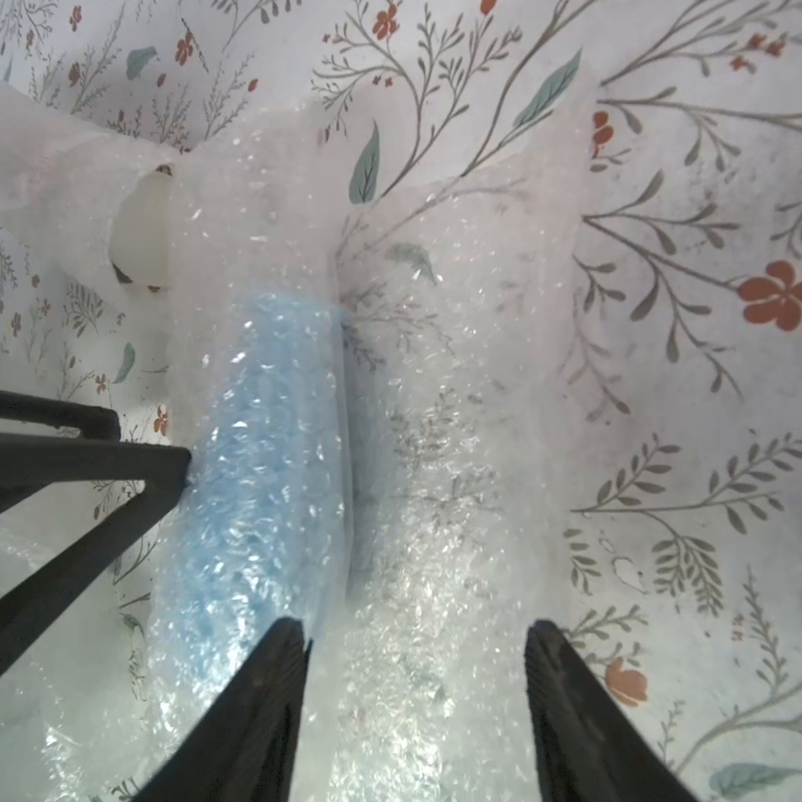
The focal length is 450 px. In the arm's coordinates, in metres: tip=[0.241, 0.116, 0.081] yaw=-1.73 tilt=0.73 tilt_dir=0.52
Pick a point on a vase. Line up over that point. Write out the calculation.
Vase: pixel (256, 452)
Spot straight below the gripper: (516, 566)
Gap right in the image ≈ -0.074 m
Gap up in the image ≈ 0.036 m
Image right, in the arm's axes = (cos(yaw), sin(yaw)) = (cos(-1.73), sin(-1.73)) = (-0.159, -0.987)
Image up, in the arm's axes = (-sin(yaw), cos(yaw)) = (0.987, -0.159)
Move = gap right · image right + gap up · image up = -0.074 · (-0.159, -0.987) + 0.036 · (0.987, -0.159) = (0.047, 0.067) m
New position = tip + move = (0.241, 0.116) + (0.047, 0.067) = (0.288, 0.183) m
Distance to move = √(0.047² + 0.067²) = 0.082 m
Lined up to begin with (within 0.02 m)? 0.082 ≥ 0.02, so no
